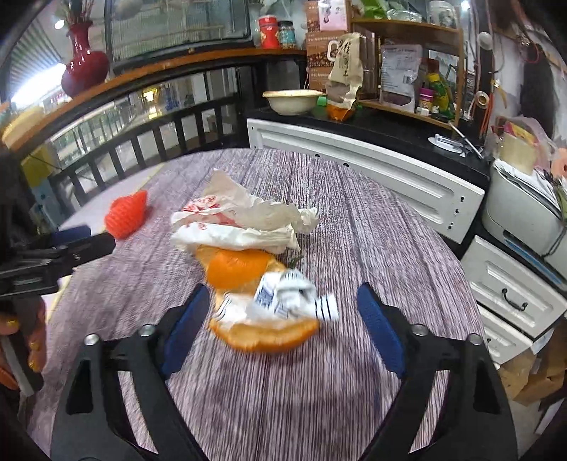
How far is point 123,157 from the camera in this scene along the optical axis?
94.0 centimetres

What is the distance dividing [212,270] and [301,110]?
59.8 centimetres

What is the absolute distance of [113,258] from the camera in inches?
9.53

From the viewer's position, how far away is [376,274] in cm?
20.4

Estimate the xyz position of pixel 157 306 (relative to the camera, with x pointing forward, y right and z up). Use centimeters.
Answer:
(18.8, -13.2, -8.0)

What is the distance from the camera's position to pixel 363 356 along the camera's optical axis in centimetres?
14.5

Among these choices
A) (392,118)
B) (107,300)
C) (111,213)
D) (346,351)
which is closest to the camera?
(346,351)

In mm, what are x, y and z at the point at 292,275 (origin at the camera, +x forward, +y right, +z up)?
(144, 5, -31)

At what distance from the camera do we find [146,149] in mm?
1022

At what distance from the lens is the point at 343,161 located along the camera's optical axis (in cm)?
54.3

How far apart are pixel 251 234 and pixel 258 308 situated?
53mm

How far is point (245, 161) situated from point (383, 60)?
0.57m

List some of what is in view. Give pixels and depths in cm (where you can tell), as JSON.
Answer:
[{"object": "cream bowl", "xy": [290, 101], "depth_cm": 57.4}, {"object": "white cabinet", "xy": [353, 166]}, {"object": "crumpled blue-and-white wrapper", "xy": [294, 298], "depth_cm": 13.4}, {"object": "printer", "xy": [523, 213]}, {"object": "orange peel", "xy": [245, 284], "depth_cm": 15.8}, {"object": "purple woven tablecloth", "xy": [371, 229], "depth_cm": 25.4}]

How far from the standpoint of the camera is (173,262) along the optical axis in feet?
0.77

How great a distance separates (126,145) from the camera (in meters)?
0.91

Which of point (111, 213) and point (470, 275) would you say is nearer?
point (111, 213)

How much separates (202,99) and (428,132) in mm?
1231

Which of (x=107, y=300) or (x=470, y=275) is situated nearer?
(x=107, y=300)
